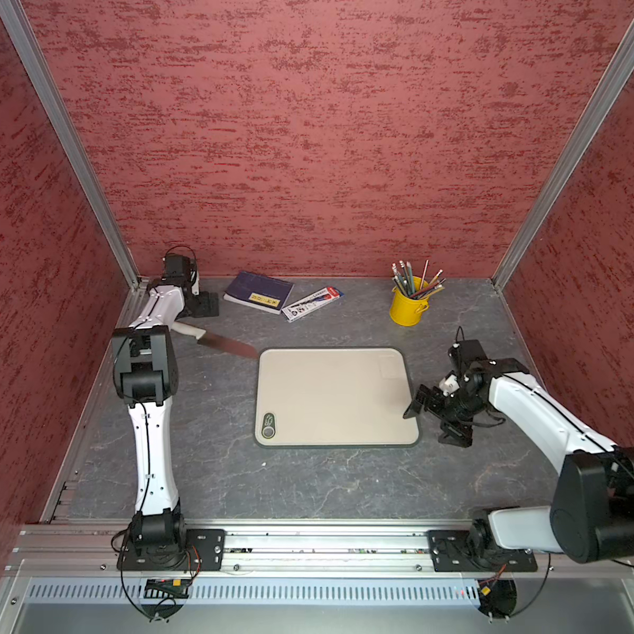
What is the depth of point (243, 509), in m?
0.808
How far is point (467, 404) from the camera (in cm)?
71.1
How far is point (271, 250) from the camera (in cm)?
118.6
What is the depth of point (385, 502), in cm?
81.8
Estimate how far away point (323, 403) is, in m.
0.952
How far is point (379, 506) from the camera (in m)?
0.812
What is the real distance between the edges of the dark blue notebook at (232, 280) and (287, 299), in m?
0.189
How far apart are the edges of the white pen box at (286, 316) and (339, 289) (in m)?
0.188
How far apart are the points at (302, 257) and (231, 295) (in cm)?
25.2
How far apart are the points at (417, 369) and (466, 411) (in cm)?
30.2
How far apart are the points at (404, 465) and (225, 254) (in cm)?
78.2
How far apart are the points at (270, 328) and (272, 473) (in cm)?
40.7
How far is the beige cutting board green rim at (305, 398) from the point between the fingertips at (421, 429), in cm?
28.2
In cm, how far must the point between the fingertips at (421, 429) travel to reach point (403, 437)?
6.4
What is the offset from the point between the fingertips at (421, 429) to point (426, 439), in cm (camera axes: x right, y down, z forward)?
2.8, 4.0, 5.4
